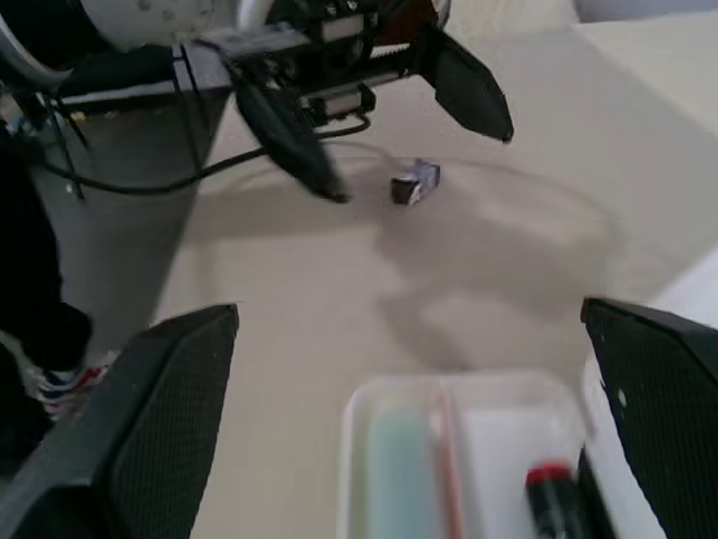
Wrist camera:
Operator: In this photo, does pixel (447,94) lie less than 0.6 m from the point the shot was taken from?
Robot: Yep
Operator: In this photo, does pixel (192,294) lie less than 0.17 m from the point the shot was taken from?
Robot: Nope
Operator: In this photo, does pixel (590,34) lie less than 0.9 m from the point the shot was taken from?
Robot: Yep
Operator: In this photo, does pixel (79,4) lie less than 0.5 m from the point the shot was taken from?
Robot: Yep
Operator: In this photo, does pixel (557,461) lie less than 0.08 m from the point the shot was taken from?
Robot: Nope
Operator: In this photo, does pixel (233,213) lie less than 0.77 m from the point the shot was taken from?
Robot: Yep
